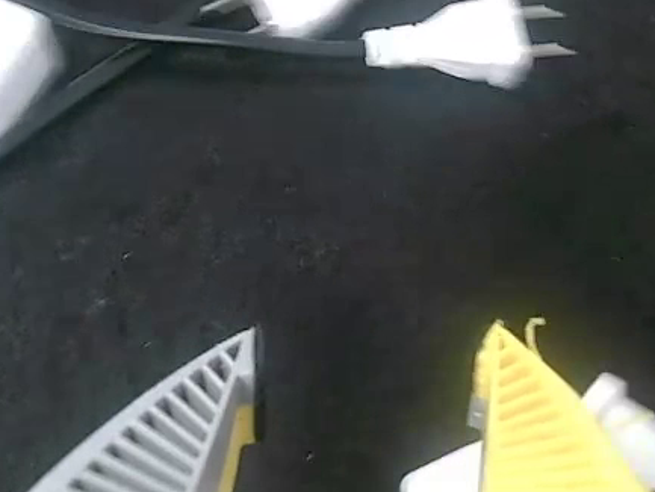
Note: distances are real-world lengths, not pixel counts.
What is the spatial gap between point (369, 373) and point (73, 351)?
68mm

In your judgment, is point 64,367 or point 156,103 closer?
point 64,367

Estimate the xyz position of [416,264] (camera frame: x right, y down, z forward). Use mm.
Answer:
(22, 4, 170)

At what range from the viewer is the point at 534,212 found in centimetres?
17.6

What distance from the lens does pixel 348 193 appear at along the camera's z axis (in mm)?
175

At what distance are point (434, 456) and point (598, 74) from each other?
0.375 ft

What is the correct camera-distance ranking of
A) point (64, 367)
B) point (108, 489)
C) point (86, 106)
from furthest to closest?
point (86, 106) > point (64, 367) > point (108, 489)

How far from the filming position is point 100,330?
0.159 metres

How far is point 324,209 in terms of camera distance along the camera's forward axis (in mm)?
173

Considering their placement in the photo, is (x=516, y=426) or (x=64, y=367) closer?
(x=516, y=426)

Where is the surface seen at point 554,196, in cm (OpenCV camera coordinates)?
(5.9, -1.3, 17.9)

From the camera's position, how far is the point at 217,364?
10.9 cm

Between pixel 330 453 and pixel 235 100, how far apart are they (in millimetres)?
93

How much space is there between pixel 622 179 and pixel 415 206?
0.056 meters

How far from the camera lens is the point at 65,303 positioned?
0.527 feet

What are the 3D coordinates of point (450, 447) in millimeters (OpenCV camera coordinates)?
(28, 45, 155)

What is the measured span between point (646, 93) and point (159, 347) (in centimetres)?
14.6

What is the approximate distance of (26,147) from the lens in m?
0.174

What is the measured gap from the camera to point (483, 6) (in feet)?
0.600

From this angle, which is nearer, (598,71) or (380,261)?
(380,261)

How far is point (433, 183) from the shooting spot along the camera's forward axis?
0.178 m

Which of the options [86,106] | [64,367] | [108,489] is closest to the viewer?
[108,489]
